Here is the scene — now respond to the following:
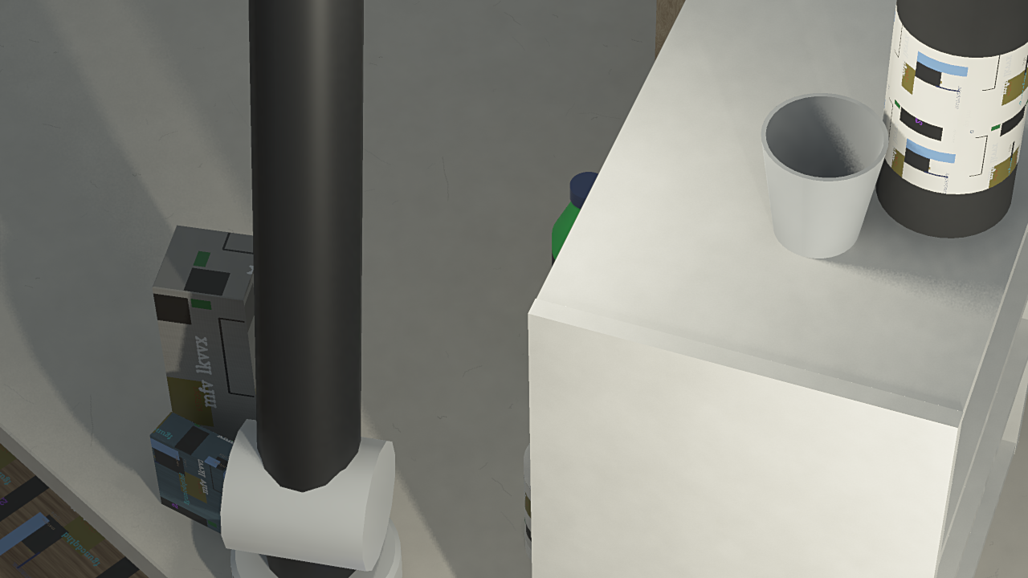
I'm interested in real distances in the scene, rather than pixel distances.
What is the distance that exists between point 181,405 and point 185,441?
0.165 feet

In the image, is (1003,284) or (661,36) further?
(661,36)

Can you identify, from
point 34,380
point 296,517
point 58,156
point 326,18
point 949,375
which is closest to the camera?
point 949,375

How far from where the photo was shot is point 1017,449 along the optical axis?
7.250ft

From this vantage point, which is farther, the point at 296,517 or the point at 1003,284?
the point at 296,517

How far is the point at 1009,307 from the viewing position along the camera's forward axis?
1.908 metres

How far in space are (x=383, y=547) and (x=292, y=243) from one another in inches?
12.58

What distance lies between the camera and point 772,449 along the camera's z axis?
1724 millimetres

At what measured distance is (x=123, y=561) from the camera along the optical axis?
10.878 ft

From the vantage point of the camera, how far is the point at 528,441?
7.294ft

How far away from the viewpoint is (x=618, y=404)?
1747 millimetres

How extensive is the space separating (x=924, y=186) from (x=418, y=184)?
77.7cm

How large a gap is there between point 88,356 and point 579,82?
1.732ft

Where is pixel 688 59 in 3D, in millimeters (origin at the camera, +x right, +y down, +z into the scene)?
(119, -157, 1874)

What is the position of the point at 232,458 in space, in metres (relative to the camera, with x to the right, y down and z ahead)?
(-0.207, 0.125, 2.022)

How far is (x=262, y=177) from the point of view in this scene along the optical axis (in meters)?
1.877

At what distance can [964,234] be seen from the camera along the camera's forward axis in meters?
1.754
